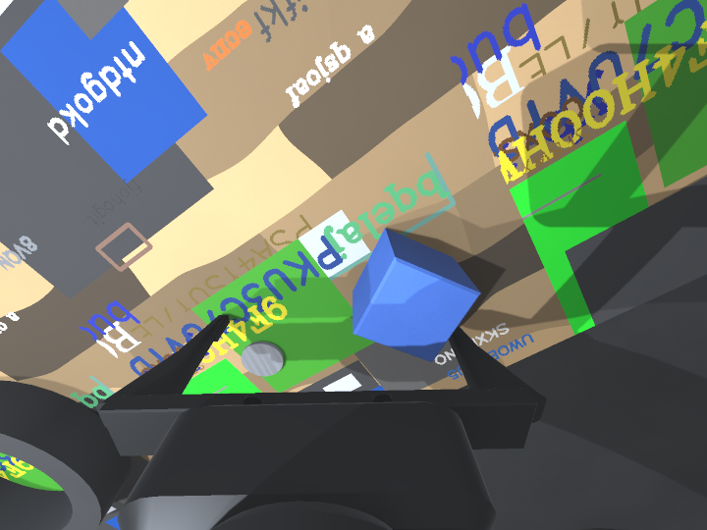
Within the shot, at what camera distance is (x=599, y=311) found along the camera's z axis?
140 millimetres

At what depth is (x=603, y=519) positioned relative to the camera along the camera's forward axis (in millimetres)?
212

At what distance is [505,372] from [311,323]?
0.262 ft

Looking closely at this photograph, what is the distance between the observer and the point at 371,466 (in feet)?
0.203

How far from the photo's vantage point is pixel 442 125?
107 millimetres

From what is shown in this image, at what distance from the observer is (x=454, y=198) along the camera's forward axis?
0.387 feet

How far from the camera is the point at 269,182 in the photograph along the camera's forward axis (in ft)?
0.377

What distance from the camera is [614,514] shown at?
209mm

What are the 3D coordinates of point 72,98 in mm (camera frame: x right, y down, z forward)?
(-94, -55, 103)

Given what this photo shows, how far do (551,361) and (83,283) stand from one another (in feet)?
0.714

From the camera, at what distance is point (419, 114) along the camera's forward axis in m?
0.106

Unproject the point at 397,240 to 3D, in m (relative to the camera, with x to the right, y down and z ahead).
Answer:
(0.016, -0.009, 0.112)
